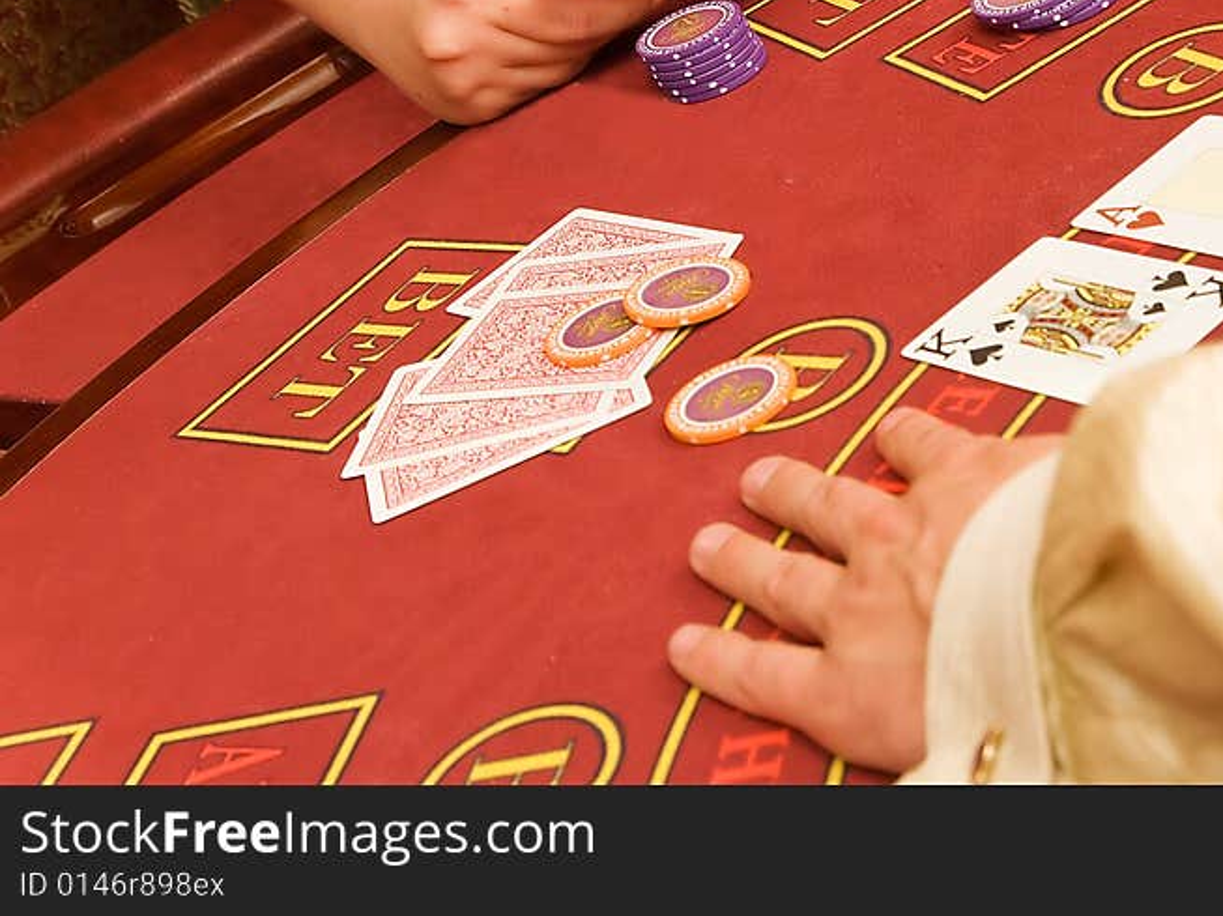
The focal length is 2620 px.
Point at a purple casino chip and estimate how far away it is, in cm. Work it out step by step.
Location: (705, 60)
Opposite edges: (651, 75), (763, 45)
Size in the image = √((763 - 651)² + (75 - 45)²) = 116 px
Actual size ≈ 3.9 cm
Depth = focal length × actual size / size in the image = 2620 × 3.9 / 116 = 88.1 cm
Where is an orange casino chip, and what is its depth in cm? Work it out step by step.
Location: (730, 399)
Opposite edges: (666, 427), (793, 371)
Size in the image = √((793 - 666)² + (427 - 371)²) = 139 px
Actual size ≈ 3.8 cm
Depth = focal length × actual size / size in the image = 2620 × 3.8 / 139 = 71.6 cm
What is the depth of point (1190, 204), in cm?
73.6
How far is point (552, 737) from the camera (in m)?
0.64
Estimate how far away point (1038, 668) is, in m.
0.56
